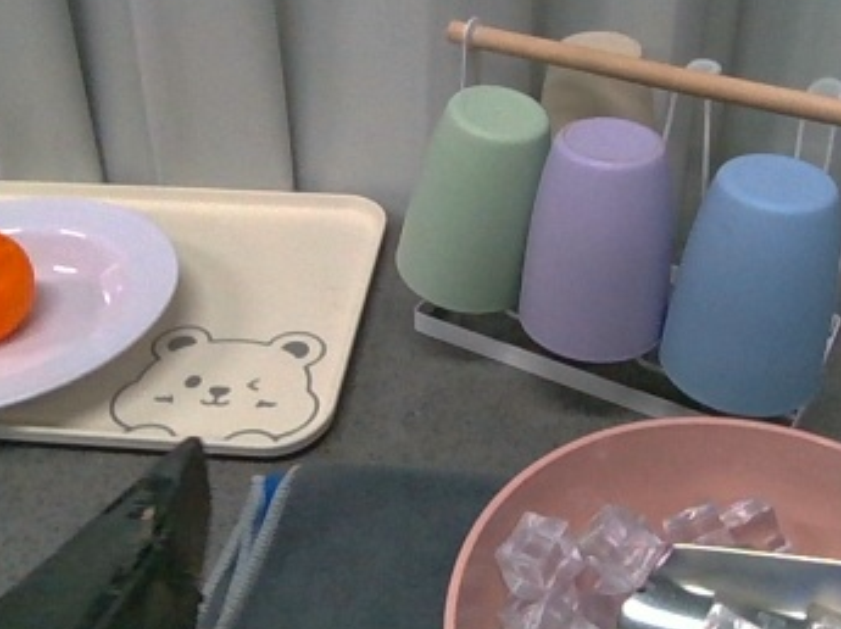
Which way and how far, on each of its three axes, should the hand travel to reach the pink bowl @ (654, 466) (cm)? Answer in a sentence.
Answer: Getting the fingertips onto the pink bowl requires moving 7.8 cm to the right, 19.8 cm down and 21.3 cm forward.
